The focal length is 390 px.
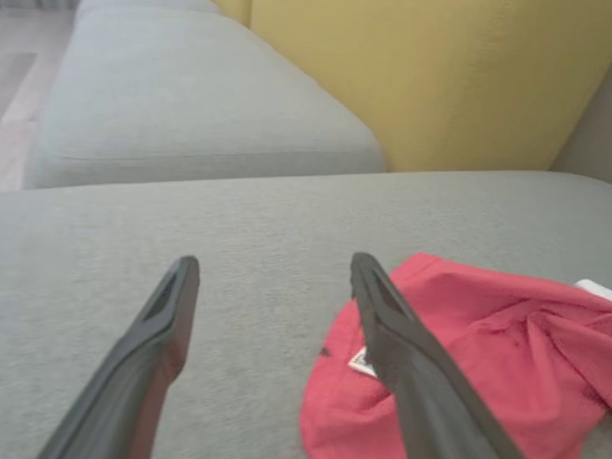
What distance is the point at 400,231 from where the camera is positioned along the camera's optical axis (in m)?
0.362

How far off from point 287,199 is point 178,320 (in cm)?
30.8

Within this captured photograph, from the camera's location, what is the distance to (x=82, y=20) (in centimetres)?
108.5

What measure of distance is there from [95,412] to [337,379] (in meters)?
0.172

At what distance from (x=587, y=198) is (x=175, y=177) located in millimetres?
547

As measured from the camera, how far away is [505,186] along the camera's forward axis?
50.8 cm

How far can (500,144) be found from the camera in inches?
26.18

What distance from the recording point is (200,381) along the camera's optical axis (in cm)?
20.7

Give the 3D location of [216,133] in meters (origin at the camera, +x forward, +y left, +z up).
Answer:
(0.557, 0.131, 0.140)

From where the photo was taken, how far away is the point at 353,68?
0.824 metres

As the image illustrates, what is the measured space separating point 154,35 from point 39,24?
2.230 meters

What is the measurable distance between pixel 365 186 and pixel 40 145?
0.434m

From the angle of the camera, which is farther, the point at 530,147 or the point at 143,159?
the point at 530,147

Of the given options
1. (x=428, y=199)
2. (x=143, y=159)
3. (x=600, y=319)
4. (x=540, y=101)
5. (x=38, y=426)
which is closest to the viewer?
(x=38, y=426)

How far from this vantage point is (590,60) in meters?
0.624

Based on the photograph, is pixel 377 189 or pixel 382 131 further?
pixel 382 131

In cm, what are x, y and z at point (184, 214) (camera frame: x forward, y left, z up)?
(33.7, 10.8, 1.3)

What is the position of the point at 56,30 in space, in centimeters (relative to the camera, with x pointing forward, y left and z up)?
(229.9, 158.8, 127.6)

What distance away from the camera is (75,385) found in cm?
19.2

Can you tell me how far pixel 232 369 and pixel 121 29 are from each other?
994 millimetres

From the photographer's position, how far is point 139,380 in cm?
6.9

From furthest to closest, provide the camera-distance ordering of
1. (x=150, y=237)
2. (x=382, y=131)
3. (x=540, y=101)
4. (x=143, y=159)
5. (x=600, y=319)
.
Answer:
(x=382, y=131)
(x=540, y=101)
(x=143, y=159)
(x=150, y=237)
(x=600, y=319)

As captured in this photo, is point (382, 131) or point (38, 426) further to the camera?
point (382, 131)
